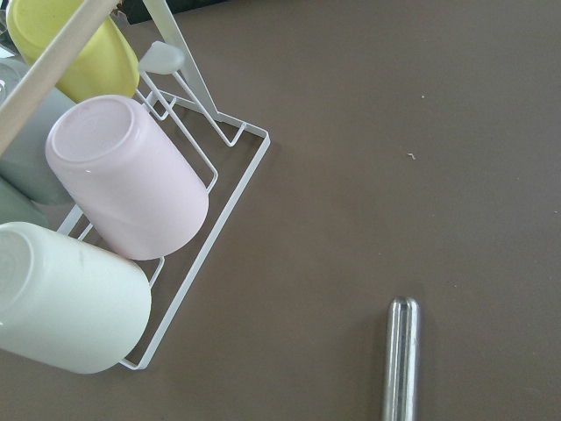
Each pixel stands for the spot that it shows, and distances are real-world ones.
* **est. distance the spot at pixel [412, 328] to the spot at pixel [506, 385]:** 77 mm.
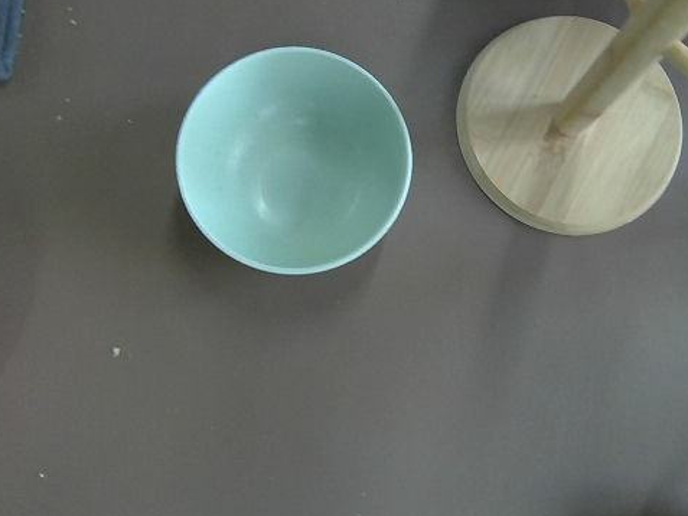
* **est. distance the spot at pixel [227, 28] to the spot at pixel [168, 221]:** 141 mm.
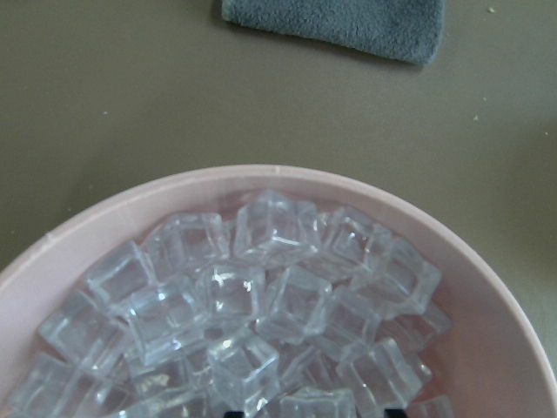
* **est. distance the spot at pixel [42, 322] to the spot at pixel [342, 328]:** 109 mm.
